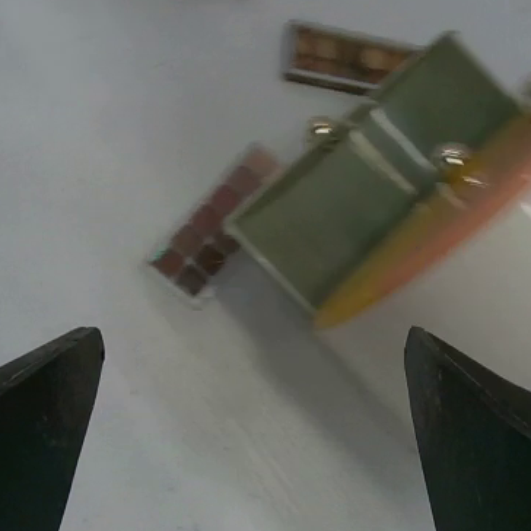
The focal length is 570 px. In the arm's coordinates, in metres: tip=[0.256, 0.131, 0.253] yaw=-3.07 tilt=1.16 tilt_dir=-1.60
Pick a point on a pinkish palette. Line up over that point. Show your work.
Pinkish palette: at (213, 238)
Where the gripper would land: (188, 393)
Error right in the picture: about 0.012 m
Error up in the picture: about 0.104 m
Picture right, in the arm's axes = (cos(yaw), sin(yaw)) = (cos(-3.07), sin(-3.07)) = (-0.997, -0.072)
Picture up, in the arm's axes = (-sin(yaw), cos(yaw)) = (0.072, -0.997)
Move = error right * picture right + error up * picture up = 0.012 * (-0.997, -0.072) + 0.104 * (0.072, -0.997) = (-0.004, -0.105) m
Target = tip + move = (0.256, 0.131) + (-0.004, -0.105) = (0.252, 0.026) m
Distance to move = sqrt((-0.004)^2 + (-0.105)^2) = 0.105 m
Lined up already (within 0.02 m)? 0.105 >= 0.02, so no
